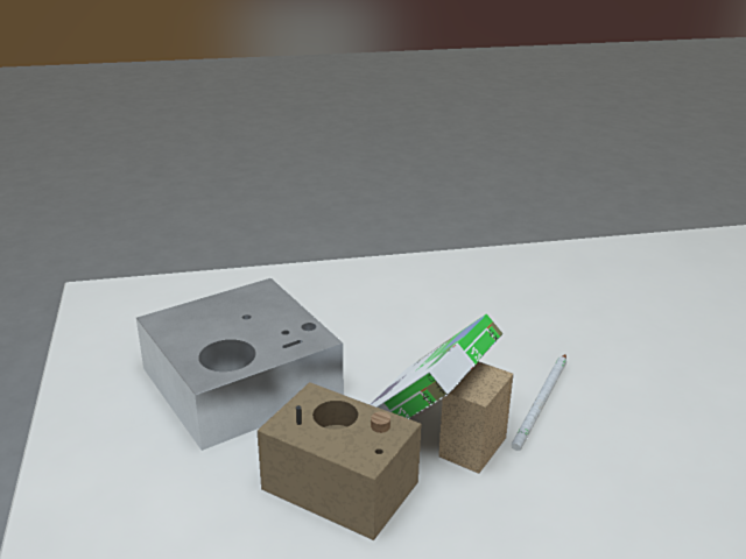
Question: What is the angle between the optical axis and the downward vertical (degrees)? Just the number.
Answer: 60

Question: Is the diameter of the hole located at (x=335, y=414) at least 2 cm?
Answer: Yes.

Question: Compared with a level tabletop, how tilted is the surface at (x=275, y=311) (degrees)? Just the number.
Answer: 0

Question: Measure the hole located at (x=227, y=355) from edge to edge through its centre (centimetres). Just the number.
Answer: 5

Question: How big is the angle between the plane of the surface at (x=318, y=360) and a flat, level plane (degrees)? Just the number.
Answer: 90

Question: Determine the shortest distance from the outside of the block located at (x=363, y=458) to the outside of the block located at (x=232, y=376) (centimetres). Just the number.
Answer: 3

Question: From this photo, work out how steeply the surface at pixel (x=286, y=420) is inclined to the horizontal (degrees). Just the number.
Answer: 0

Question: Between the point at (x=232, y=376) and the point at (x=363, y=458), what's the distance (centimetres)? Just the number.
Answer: 14

